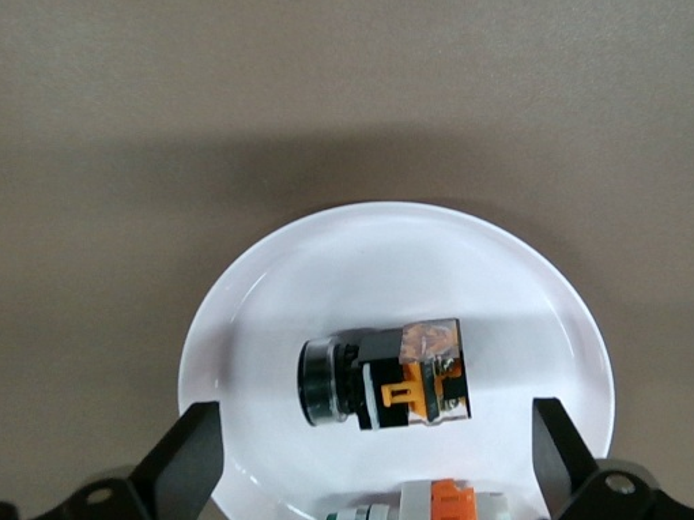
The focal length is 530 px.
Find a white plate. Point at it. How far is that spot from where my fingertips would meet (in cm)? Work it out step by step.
Where the fingertips would meet: at (376, 408), depth: about 16.4 cm
White plate: at (378, 263), depth: about 22.2 cm
Ahead = object depth - fingertip depth = 22.2 - 16.4 = 5.8 cm
Right of the fingertips: about -0.3 cm
Down from the fingertips: about -4.0 cm
Distance = sqrt(ahead^2 + right^2 + down^2) = sqrt(5.8^2 + (-0.3)^2 + (-4.0)^2) = 7.1 cm
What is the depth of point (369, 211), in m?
0.213
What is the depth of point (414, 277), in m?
0.224
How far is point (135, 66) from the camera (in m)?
0.216
